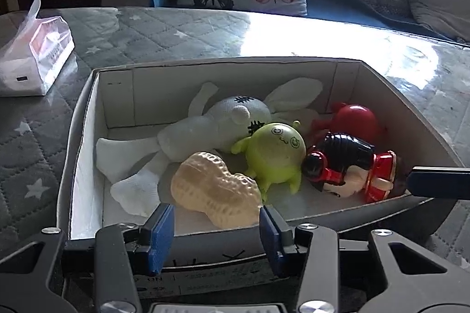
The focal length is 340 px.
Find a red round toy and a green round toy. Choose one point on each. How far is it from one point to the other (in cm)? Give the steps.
Red round toy: at (355, 120), depth ≈ 29.9 cm
Green round toy: at (273, 152), depth ≈ 26.2 cm
Difference in the image plane ≈ 8.9 cm
Depth difference = 29.9 - 26.2 = 3.7 cm
Total distance = sqrt(difference in the image plane^2 + depth difference^2) = sqrt(8.9^2 + 3.7^2) = 9.6 cm
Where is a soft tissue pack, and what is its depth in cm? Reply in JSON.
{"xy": [31, 67], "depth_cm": 35.5}
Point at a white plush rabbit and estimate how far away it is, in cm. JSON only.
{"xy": [215, 120], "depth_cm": 29.1}
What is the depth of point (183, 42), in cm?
49.9
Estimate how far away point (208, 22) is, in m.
0.56
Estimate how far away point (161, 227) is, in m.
0.12
